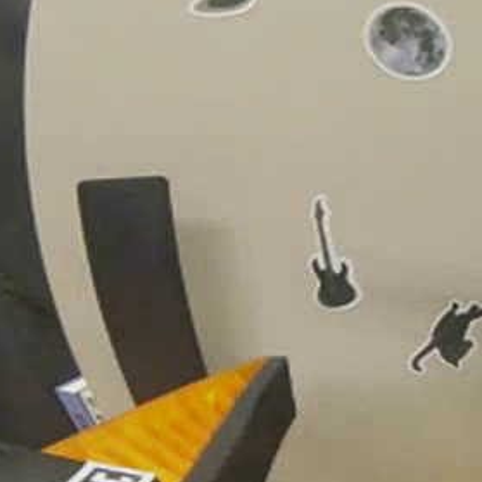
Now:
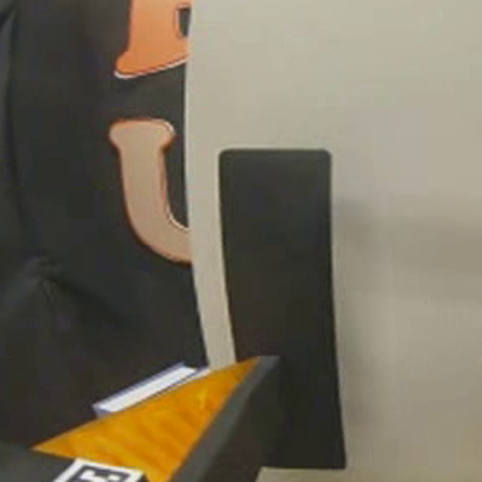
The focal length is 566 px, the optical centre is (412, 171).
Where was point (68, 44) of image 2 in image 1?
[4, 76]
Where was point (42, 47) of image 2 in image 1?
out of view
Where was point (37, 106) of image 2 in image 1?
out of view
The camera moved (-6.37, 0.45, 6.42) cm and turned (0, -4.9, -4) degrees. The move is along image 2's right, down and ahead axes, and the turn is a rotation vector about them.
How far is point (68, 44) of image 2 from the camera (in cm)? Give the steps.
Match in image 1: (4, 76)
Lens distortion: too large to triangulate
Depth by eye ≈ 106.9 cm
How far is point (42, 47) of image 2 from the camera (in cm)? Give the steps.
Match in image 1: out of view, so can't triangulate
Depth by eye ≈ 109.5 cm
